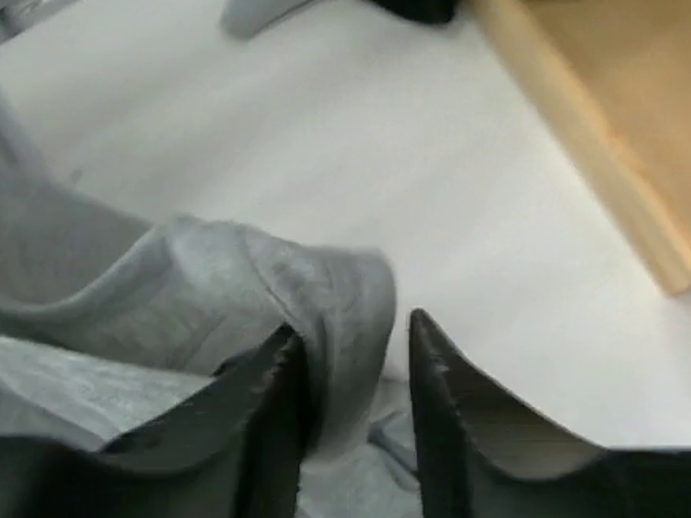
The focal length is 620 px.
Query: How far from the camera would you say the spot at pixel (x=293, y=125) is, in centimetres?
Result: That's 52.4 centimetres.
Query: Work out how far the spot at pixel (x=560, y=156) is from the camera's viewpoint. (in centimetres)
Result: Around 49.5 centimetres.
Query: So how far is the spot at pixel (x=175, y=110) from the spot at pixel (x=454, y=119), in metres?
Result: Straight line: 0.241 metres.
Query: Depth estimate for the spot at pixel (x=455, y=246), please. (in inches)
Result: 18.7 inches.
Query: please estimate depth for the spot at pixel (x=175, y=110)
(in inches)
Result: The spot at pixel (x=175, y=110) sits about 21.3 inches away.
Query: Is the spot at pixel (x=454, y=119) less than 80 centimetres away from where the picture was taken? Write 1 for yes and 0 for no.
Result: 1
